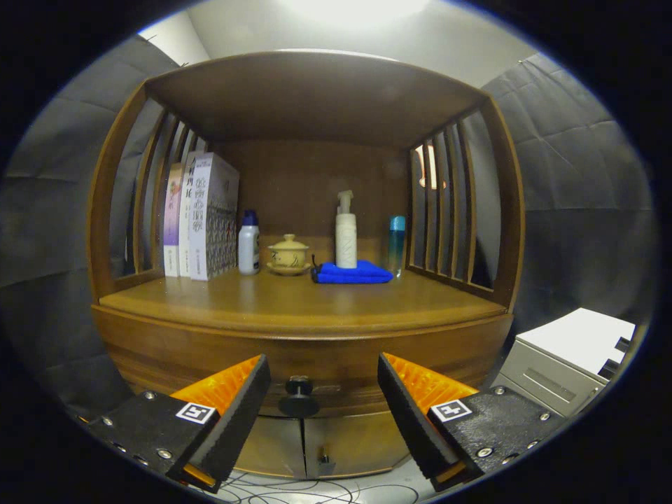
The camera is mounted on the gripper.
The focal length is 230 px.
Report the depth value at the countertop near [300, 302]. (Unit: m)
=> 0.279 metres
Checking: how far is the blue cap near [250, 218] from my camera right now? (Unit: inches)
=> 16.0 inches
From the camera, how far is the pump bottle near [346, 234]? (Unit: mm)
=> 463 millimetres
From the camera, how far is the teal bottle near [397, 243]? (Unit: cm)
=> 47.6 centimetres
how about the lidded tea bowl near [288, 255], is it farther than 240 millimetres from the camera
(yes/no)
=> yes
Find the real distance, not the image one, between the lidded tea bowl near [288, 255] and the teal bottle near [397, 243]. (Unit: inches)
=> 8.9 inches
